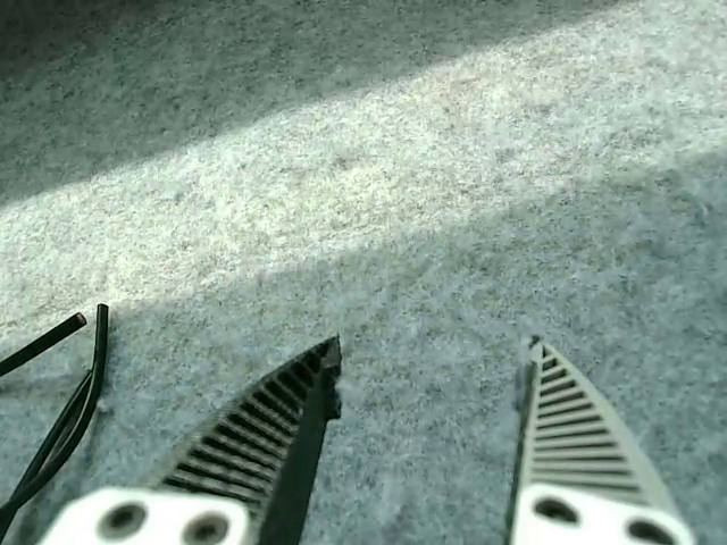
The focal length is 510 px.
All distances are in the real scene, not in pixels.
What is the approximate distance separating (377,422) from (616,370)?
77mm

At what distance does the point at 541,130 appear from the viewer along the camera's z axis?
0.205 m

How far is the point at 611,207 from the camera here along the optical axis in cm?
18.4

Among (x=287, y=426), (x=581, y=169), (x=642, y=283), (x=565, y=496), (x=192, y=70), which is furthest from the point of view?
(x=192, y=70)

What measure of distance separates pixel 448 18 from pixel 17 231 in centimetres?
22.7

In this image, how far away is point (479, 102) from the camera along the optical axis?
217 mm

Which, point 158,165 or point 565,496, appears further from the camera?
point 158,165

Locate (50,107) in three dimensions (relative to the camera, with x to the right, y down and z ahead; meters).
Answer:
(-0.171, -0.091, 0.280)

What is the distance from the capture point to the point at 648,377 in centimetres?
15.8

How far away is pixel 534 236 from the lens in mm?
185

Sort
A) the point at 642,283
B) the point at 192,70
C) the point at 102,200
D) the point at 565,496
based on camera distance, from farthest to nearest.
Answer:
1. the point at 192,70
2. the point at 102,200
3. the point at 642,283
4. the point at 565,496

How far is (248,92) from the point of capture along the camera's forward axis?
0.821ft

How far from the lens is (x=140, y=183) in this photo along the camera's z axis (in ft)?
0.784

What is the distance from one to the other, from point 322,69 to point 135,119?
98 mm

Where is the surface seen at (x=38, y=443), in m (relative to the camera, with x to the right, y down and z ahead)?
(-0.121, 0.063, 0.191)

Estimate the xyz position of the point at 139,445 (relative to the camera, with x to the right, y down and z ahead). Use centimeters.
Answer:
(-7.9, 6.1, 18.2)

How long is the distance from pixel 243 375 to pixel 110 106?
0.174 m

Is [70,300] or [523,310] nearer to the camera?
[523,310]

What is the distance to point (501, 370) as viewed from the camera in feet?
0.550

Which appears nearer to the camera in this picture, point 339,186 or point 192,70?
point 339,186

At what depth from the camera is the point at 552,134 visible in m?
0.203

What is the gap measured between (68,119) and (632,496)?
0.981ft

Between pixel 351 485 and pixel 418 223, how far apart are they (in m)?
0.097
